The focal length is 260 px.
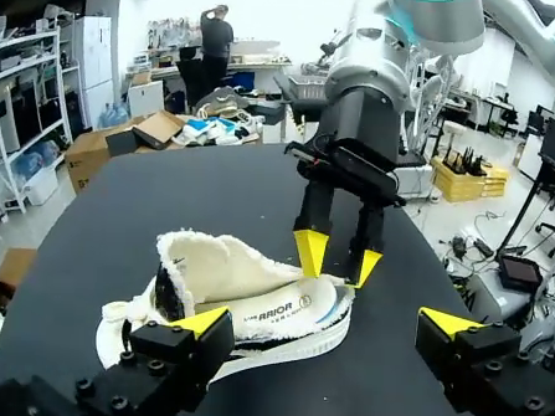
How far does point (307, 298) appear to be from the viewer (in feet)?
0.778

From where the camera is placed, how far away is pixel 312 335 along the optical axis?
210 millimetres

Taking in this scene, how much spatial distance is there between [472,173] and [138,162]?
2.411 meters

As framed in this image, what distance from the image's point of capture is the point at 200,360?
0.260 ft

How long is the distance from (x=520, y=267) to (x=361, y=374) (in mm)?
1137

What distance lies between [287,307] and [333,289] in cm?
4.9

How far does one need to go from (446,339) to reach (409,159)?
6.115ft

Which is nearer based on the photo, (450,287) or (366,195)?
(366,195)

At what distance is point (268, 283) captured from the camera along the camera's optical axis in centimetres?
25.0

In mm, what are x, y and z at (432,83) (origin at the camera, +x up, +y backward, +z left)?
(890, -1438, -1027)

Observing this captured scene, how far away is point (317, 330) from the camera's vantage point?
206 mm

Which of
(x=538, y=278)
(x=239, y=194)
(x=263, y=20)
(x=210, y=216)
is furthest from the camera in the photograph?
(x=263, y=20)

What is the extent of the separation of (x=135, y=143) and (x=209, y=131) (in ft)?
1.356

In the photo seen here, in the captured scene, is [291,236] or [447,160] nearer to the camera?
[291,236]

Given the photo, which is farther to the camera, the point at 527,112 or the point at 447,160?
the point at 527,112

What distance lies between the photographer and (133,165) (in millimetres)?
585

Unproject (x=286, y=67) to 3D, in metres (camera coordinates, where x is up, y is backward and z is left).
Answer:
(2.458, -4.150, -0.059)

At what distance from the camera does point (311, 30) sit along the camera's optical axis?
379.3cm

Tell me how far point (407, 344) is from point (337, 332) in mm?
83

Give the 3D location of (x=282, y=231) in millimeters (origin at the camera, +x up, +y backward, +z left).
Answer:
(-34, -377, -7)

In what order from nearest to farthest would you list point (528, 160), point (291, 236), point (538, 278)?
1. point (291, 236)
2. point (538, 278)
3. point (528, 160)

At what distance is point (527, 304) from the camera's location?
669 mm

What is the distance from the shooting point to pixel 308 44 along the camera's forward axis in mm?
3931
